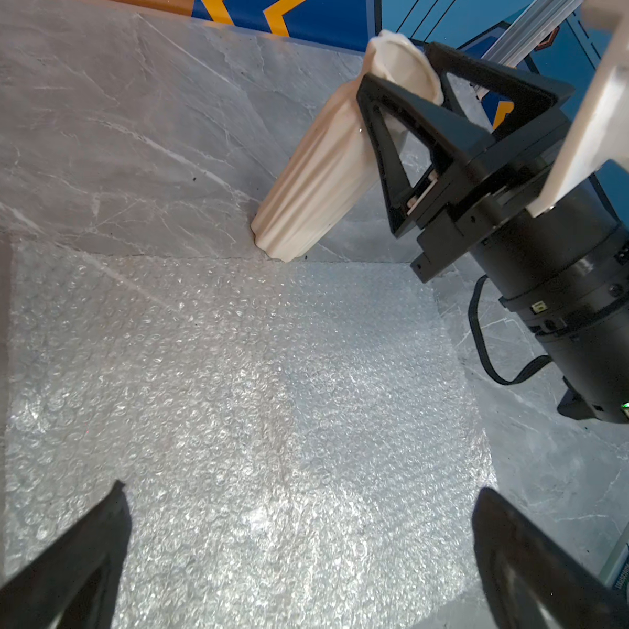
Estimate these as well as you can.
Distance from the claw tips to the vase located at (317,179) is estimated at 21.9 cm.
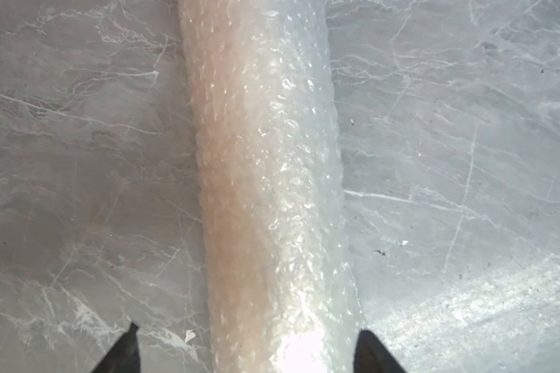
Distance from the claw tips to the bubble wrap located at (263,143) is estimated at 8.3 cm.
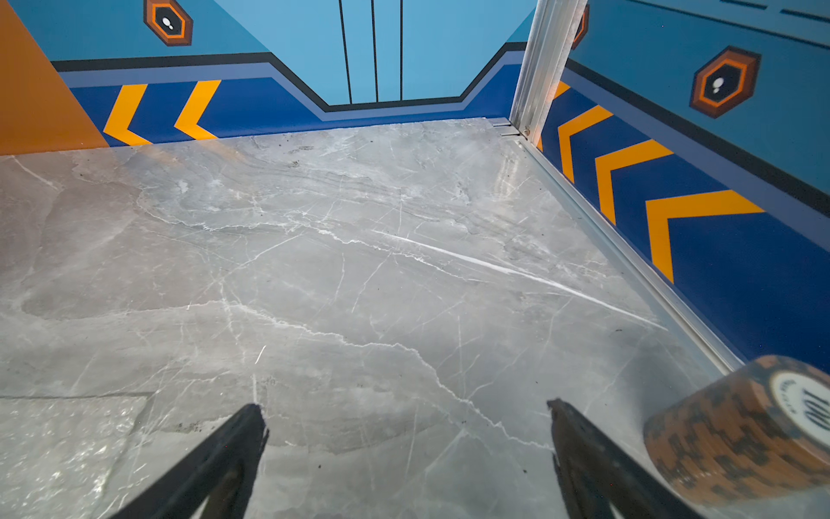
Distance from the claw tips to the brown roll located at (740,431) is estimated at 13.3 cm.
